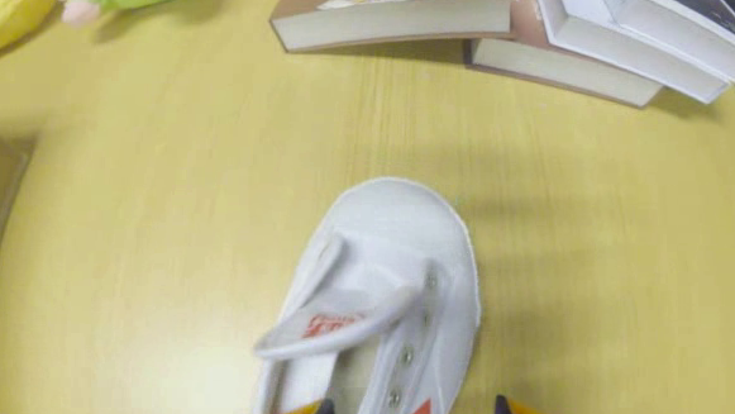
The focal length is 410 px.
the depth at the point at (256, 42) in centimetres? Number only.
30.4
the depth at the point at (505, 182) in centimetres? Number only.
25.2
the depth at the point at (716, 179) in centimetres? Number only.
26.9
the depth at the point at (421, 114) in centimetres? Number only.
27.4
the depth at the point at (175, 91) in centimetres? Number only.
28.0
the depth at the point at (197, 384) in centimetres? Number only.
19.2
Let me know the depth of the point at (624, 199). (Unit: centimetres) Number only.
25.1
